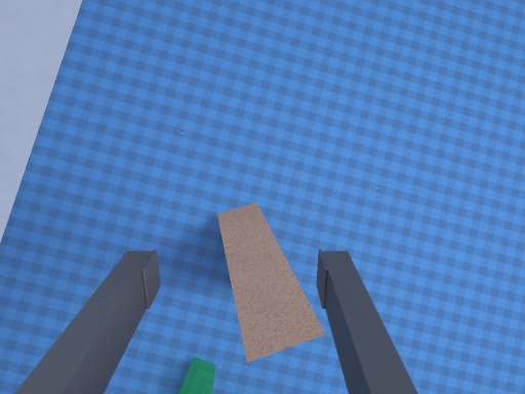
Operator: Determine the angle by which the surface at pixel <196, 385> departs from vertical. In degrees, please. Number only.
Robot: 21
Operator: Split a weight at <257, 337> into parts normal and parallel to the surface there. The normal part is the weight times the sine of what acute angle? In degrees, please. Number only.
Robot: 25
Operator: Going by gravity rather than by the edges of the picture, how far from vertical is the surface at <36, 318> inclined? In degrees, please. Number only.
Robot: 90
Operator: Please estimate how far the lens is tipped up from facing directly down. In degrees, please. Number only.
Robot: 6
